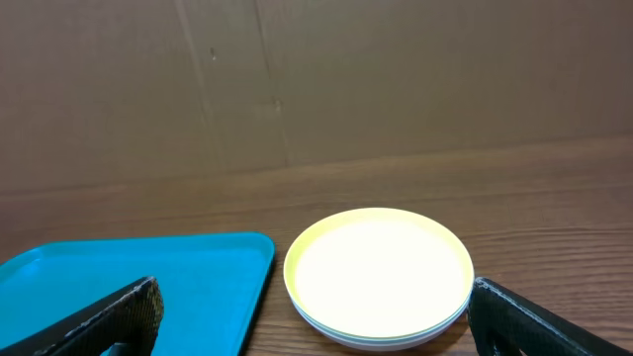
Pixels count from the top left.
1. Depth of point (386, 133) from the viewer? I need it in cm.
Its depth is about 59.1 cm.
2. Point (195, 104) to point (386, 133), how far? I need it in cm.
37.1 cm
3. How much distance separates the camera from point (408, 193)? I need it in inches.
Maybe 18.8 in.
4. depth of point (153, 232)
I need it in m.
It's about 0.503 m away.
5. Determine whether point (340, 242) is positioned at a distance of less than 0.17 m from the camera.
no
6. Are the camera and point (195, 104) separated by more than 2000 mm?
no
